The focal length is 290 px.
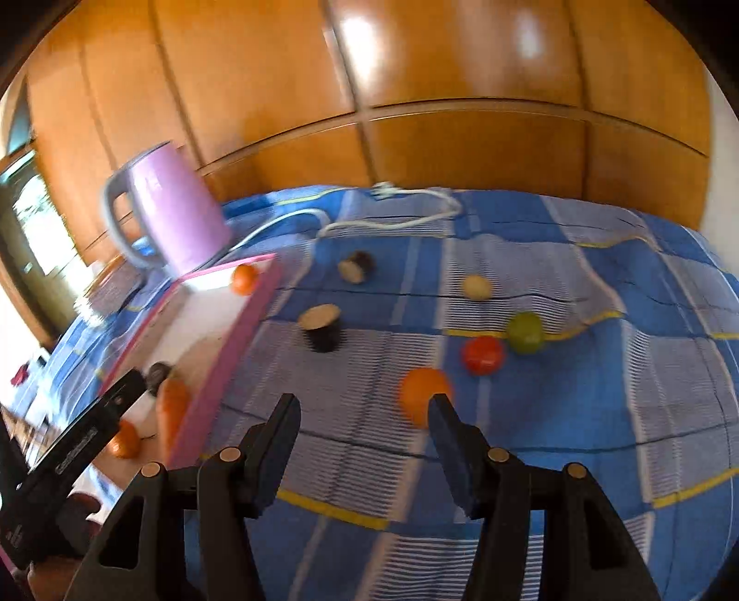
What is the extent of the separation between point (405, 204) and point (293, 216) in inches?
8.25

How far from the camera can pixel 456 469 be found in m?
0.075

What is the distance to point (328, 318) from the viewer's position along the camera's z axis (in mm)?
230

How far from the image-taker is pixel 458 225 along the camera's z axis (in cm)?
34.1

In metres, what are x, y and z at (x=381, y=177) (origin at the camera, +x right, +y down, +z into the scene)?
(0.033, -0.258, 0.463)

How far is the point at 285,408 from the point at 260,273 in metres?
0.251

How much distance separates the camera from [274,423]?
0.088 meters

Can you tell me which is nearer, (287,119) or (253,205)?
(287,119)

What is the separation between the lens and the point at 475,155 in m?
0.384

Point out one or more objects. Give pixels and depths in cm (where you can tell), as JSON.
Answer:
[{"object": "green fruit", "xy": [525, 332], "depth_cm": 18.1}, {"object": "striped blue cloth", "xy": [600, 416]}, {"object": "smooth round orange", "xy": [422, 397]}, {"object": "glossy red tomato", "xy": [482, 355], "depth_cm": 18.1}]

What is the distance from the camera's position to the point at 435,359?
211 mm

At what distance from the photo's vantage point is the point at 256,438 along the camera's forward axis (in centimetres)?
8.0

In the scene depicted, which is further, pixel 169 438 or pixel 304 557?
pixel 169 438

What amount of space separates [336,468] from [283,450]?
0.293 ft

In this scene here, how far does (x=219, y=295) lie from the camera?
0.341 m

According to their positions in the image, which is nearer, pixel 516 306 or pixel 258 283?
pixel 516 306

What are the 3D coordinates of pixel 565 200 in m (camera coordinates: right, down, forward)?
(0.329, -0.198, 0.345)

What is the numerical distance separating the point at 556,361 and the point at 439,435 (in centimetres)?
14.3
